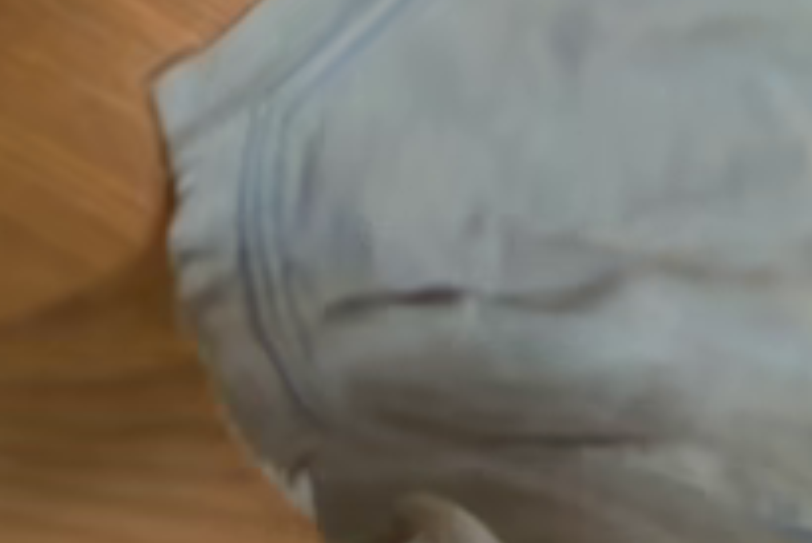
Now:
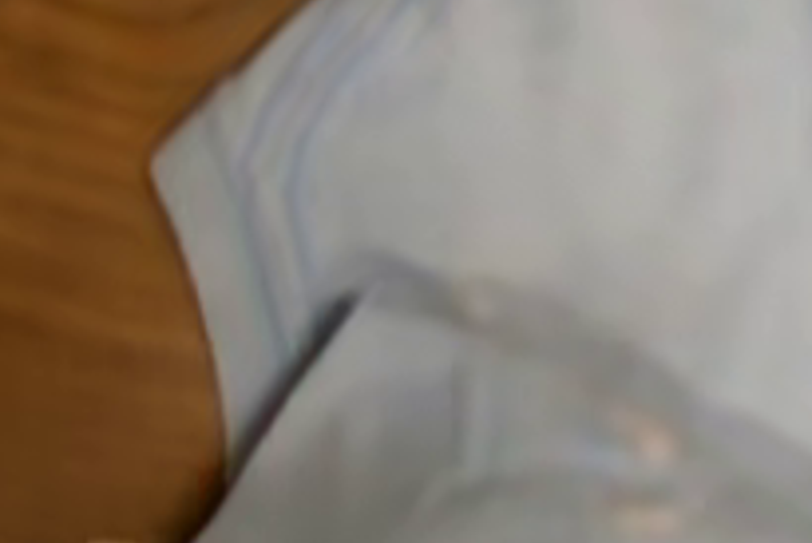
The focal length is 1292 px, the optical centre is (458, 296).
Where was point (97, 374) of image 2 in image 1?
out of view
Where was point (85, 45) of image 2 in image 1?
out of view
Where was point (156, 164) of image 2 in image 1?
out of view
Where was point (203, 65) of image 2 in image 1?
out of view
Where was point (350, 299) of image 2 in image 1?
out of view
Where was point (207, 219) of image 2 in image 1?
out of view
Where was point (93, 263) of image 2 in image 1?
out of view
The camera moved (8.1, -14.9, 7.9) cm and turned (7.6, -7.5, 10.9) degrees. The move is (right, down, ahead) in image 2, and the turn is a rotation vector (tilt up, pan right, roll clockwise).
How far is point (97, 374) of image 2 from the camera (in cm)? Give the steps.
Same point in image 1: out of view, so can't triangulate
Depth by eye: about 22.9 cm
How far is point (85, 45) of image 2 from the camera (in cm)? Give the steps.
Same point in image 1: out of view, so can't triangulate
Depth by eye: about 22.7 cm
